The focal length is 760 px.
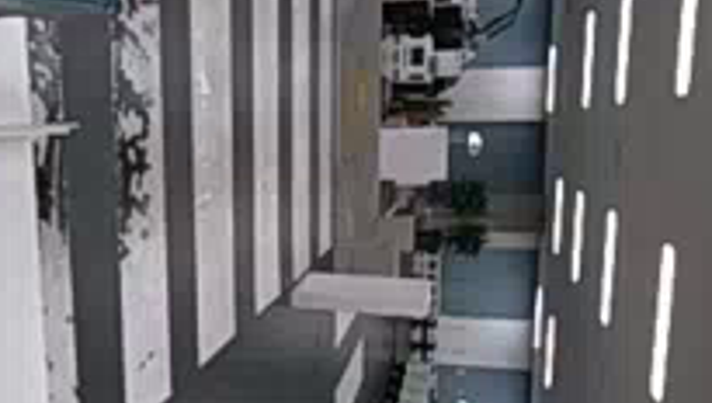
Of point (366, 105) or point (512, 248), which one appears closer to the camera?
point (366, 105)

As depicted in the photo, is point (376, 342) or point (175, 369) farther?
point (376, 342)

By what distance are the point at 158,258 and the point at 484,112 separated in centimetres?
1176.1

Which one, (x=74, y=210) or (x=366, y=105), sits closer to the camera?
(x=74, y=210)

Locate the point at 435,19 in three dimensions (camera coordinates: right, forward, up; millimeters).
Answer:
(924, 9598, 2203)

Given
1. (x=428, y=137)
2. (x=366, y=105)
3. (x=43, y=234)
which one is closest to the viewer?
(x=43, y=234)

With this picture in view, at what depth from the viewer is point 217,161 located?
3452 millimetres

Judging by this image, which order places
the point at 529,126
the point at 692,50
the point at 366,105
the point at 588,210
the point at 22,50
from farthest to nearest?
the point at 529,126 > the point at 588,210 > the point at 366,105 > the point at 692,50 > the point at 22,50

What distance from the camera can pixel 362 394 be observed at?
9.17 meters

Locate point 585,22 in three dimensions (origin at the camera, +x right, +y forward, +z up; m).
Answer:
(3.061, 11.048, 2.418)

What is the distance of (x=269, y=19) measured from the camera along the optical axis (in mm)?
4310

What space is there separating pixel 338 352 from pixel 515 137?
7.89 meters

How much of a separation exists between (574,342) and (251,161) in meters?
7.46

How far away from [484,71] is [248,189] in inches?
419.18

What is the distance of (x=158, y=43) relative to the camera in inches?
107.65

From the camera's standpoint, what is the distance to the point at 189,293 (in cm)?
308.7

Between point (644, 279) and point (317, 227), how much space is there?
3036 millimetres

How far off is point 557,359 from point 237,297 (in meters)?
8.71

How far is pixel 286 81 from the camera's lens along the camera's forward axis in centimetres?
478.8

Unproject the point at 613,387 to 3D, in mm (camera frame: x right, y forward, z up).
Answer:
(2549, 7890, -1886)

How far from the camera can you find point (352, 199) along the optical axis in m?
7.17

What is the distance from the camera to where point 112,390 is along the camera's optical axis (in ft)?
7.78

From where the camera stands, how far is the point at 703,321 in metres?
5.33
